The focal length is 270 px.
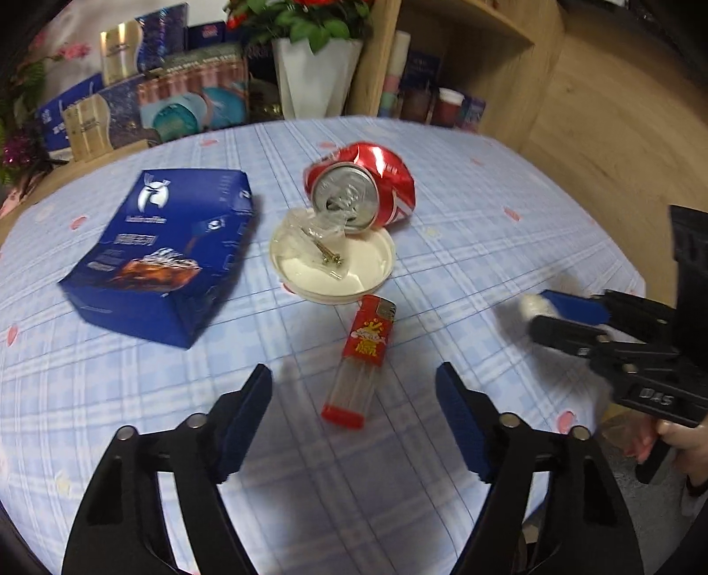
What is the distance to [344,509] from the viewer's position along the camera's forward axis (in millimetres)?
104

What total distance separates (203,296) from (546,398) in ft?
0.800

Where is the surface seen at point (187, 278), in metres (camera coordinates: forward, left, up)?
(0.151, 0.104, 0.010)

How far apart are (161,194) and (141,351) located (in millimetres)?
137

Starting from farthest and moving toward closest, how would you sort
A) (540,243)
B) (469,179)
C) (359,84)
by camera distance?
(359,84) > (469,179) > (540,243)

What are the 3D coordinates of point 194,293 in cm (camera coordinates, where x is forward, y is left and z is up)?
(13.6, 9.0, 0.0)

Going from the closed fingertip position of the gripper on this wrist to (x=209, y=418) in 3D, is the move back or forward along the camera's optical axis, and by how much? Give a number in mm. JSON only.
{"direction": "back", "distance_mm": 61}

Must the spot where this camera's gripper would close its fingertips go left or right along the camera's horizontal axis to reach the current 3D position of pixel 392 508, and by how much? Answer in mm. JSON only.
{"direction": "right", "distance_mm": 21}

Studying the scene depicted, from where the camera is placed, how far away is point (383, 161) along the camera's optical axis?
8.93 inches

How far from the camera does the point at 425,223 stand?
0.832 ft

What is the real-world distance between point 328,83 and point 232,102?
17.9 centimetres

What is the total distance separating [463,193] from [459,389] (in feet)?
0.973

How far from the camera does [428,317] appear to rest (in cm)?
18.5

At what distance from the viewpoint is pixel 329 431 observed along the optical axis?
0.425 feet

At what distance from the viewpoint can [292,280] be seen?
0.594 feet

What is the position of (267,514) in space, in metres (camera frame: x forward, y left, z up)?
(0.096, 0.042, -0.108)

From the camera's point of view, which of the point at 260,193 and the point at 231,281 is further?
the point at 260,193

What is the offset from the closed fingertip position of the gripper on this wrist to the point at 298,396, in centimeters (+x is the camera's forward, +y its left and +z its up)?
(0.8, 2.9, -2.1)

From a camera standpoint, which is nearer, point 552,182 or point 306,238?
point 306,238

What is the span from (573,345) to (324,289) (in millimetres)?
162

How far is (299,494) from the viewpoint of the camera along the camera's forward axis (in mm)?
106

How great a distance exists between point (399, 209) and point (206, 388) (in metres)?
0.174

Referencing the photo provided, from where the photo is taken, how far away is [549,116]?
0.502 m

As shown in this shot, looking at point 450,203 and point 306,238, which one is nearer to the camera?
point 306,238

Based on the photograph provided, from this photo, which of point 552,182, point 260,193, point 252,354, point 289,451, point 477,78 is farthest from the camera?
point 477,78

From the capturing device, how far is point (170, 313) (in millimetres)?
121

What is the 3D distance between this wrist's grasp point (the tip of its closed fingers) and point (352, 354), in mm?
18
